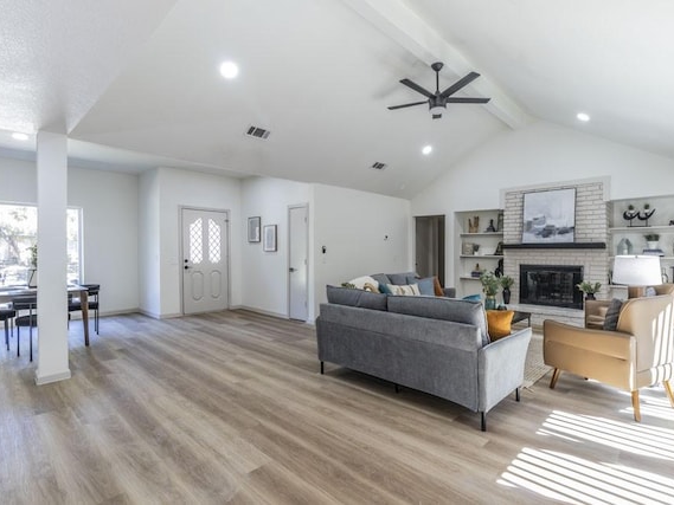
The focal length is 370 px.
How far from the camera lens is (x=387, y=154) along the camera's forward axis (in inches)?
241

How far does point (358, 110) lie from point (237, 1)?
2149 mm

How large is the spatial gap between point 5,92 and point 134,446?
2677 millimetres

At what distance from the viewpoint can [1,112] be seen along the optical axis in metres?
3.14

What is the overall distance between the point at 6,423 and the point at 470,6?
15.9ft

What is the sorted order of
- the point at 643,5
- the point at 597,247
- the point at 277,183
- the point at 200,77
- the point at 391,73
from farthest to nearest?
the point at 277,183
the point at 597,247
the point at 391,73
the point at 200,77
the point at 643,5

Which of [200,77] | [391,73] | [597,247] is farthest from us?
[597,247]

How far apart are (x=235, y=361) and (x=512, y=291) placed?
497 cm

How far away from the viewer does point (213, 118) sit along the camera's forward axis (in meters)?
4.24

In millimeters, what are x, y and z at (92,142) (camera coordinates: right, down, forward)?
(-2756, -1247, 4211)

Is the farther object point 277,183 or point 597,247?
point 277,183

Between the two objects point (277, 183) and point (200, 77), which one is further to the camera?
point (277, 183)

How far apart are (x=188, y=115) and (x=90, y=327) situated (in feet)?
14.1

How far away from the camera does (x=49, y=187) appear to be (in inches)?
143

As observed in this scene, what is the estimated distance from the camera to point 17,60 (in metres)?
2.22

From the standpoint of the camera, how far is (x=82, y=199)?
6890 mm

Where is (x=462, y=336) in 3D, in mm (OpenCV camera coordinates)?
(928, 620, 2677)

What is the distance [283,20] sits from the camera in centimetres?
323

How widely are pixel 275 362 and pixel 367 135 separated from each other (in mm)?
3438

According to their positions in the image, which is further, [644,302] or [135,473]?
[644,302]

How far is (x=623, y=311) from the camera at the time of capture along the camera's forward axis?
2.80m

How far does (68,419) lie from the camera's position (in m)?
2.89

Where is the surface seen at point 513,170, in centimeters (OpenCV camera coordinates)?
(323, -149, 661)
